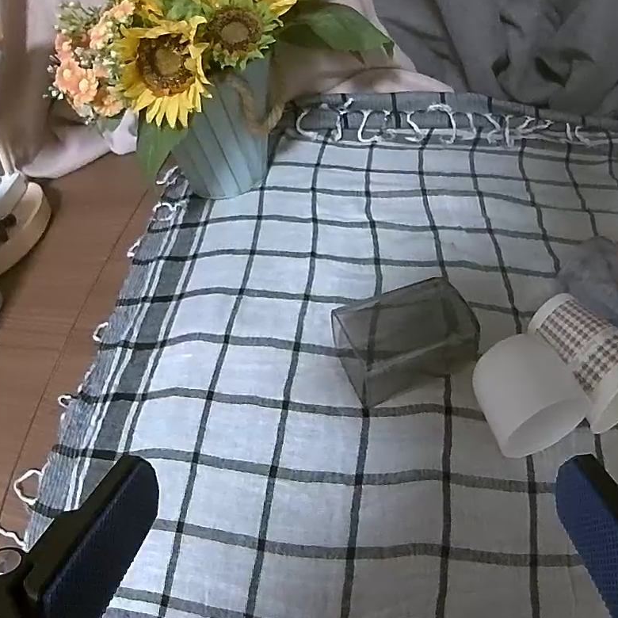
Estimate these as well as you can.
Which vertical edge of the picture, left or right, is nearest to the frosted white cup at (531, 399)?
Right.
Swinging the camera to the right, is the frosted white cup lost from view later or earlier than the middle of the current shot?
Later.
